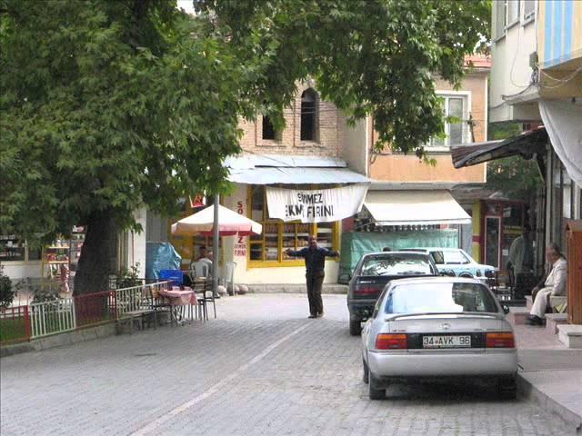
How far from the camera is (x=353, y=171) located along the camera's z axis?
134ft

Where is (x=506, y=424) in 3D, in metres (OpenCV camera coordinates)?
(2.20, 2.12, 11.07)

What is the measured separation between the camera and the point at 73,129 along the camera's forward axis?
736 inches

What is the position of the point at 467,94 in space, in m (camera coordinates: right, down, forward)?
(6.68, -4.68, 40.81)

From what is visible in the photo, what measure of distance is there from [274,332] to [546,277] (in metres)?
6.04

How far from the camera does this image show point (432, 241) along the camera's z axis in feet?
138

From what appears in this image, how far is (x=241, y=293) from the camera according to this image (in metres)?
38.6

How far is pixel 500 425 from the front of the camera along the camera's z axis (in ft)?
36.1

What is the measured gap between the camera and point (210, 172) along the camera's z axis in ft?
74.7

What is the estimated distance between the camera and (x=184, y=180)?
71.6 ft

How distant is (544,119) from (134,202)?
754 cm

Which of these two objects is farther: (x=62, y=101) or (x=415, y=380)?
(x=62, y=101)

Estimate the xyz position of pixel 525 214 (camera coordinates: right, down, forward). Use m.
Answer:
(10.25, -0.14, 47.34)

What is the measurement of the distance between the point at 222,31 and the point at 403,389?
10.4 meters

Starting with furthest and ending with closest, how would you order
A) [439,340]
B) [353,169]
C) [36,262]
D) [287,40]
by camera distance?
1. [353,169]
2. [36,262]
3. [287,40]
4. [439,340]

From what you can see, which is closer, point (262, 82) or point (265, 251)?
point (262, 82)

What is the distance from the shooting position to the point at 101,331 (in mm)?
22609

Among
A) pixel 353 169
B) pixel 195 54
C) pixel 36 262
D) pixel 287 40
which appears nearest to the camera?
pixel 195 54

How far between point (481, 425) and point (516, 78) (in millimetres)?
10670

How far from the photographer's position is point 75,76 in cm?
2002

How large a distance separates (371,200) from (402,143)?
15.7 meters

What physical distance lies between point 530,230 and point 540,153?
3258 mm
